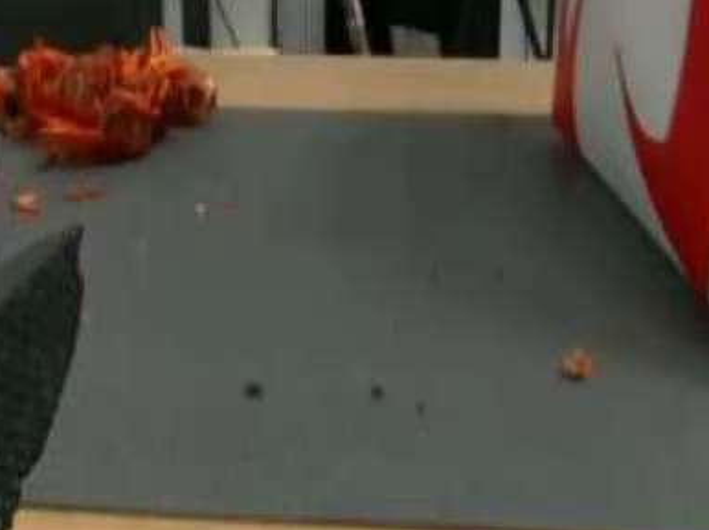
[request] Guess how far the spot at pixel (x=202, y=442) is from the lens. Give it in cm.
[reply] 22 centimetres
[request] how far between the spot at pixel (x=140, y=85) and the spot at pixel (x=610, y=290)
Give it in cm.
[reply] 30 centimetres
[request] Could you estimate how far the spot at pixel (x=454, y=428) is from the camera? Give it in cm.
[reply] 22 centimetres
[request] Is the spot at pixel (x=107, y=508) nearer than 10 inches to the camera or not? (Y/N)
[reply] Y
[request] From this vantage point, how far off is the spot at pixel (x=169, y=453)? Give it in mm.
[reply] 212 millimetres
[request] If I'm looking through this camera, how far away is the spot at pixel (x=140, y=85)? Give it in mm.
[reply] 504 millimetres
